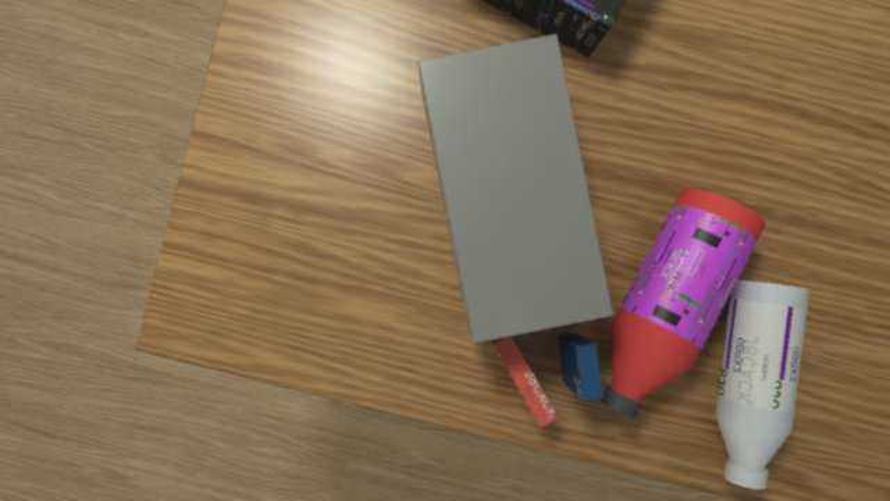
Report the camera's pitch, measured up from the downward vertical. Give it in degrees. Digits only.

1

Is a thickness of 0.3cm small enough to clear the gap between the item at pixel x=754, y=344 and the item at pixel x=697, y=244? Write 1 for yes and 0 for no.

1

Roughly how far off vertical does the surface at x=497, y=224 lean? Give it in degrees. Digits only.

90

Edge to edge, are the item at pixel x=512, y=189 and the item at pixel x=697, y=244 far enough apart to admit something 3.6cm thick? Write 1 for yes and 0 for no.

0

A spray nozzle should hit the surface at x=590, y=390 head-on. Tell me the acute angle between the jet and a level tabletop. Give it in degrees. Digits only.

90

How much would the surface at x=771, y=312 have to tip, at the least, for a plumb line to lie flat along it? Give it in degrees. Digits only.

68

